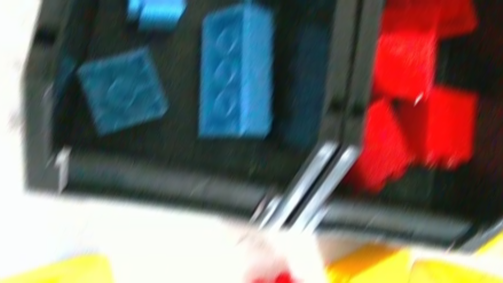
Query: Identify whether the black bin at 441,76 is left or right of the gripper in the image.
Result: right
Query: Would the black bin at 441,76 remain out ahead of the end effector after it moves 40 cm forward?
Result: no
